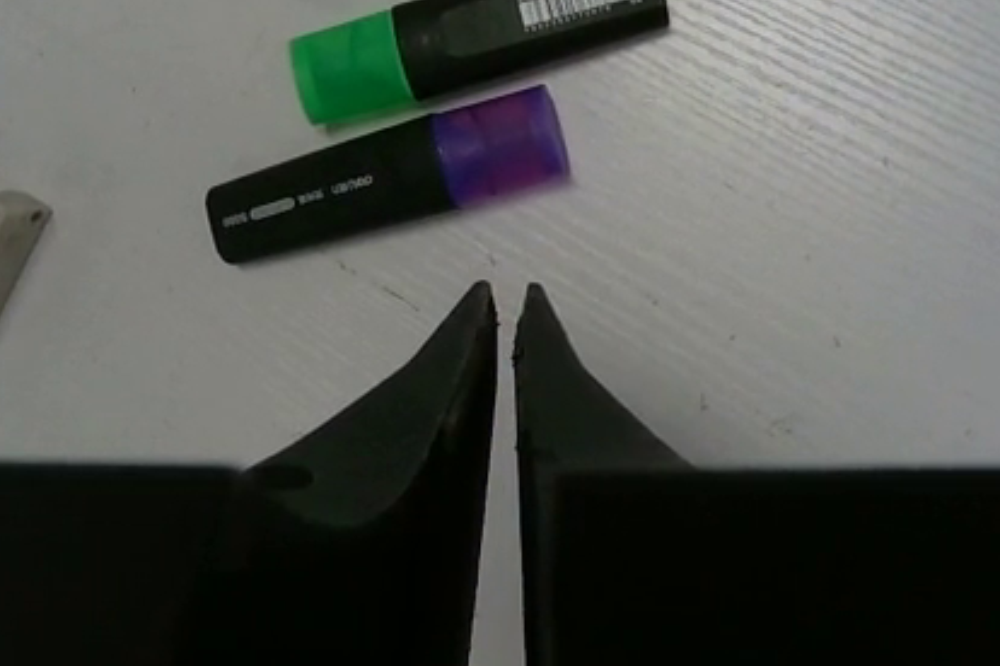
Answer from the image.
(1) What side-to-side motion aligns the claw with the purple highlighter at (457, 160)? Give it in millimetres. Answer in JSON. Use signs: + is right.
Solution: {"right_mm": -18}
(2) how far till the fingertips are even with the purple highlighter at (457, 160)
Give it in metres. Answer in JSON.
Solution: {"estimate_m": 0.088}
